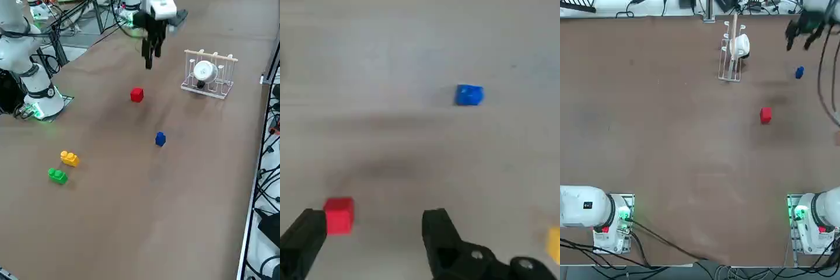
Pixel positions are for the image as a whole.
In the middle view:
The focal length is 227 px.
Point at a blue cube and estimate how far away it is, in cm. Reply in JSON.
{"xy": [469, 95], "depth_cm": 36.6}
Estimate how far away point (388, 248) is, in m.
0.470
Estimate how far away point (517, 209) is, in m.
0.456
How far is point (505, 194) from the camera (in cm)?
44.8
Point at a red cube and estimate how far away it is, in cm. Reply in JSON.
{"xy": [339, 216], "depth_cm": 39.1}
